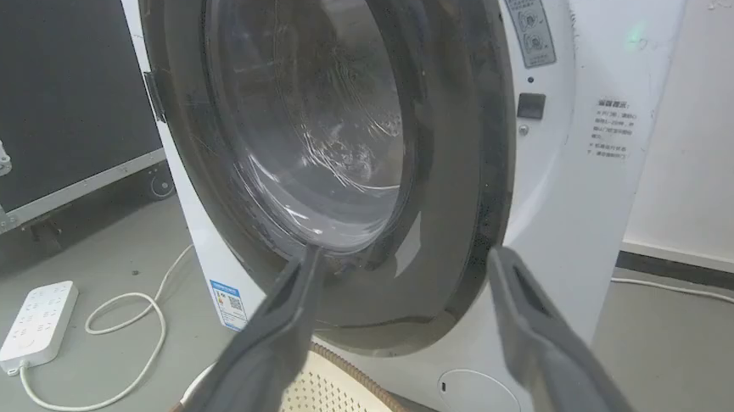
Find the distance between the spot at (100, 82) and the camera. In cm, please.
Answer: 113.5
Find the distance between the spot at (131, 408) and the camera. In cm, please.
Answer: 67.8
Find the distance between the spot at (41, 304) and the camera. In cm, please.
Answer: 90.6
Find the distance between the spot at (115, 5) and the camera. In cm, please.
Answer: 112.7
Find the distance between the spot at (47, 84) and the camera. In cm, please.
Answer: 102.5
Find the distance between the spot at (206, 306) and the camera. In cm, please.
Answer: 89.7
